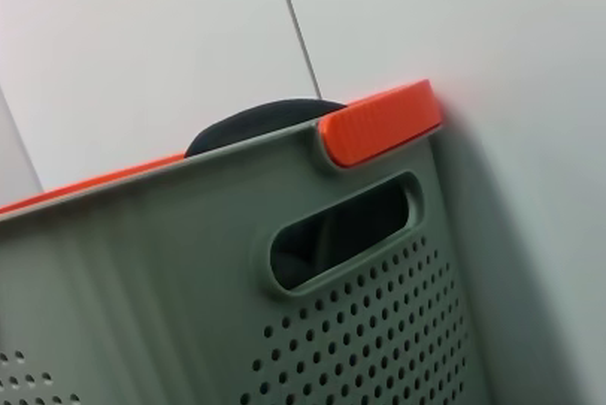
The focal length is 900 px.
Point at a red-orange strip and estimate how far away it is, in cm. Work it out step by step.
Pixel: (388, 118)
Opposite edges: (368, 97), (391, 147)
Span in the image = √((391 − 368)² + (147 − 97)²) = 55 px
Actual span ≈ 2.6 cm
Depth = focal length × actual span ÷ span in the image = 900 × 2.6 ÷ 55 = 42.5 cm
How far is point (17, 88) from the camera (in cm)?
78.1
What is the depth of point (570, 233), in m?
0.49
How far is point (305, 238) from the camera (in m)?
0.41
